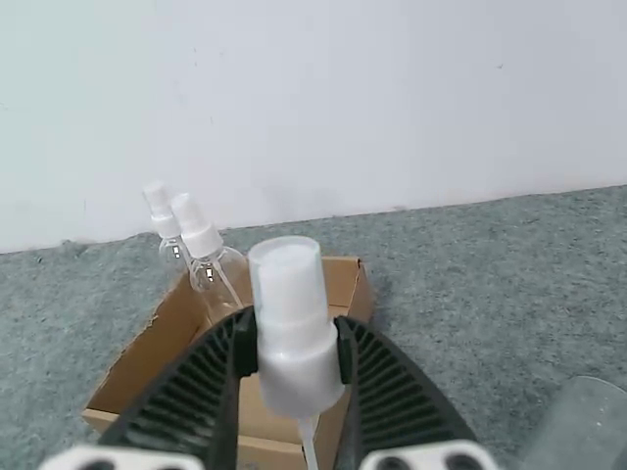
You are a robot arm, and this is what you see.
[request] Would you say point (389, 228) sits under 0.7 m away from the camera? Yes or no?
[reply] Yes.
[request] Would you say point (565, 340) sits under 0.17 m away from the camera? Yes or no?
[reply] No.
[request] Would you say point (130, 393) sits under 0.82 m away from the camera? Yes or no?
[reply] Yes.
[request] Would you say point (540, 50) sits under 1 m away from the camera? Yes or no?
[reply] Yes.
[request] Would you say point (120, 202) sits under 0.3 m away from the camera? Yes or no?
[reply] No.
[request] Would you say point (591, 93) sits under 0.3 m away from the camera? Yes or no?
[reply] No.
